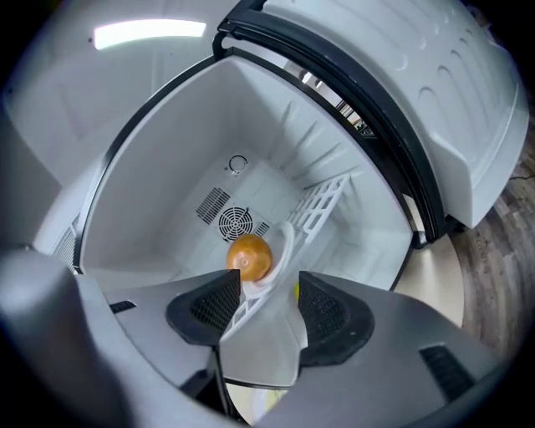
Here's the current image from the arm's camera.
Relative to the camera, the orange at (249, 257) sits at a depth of 6 inches.
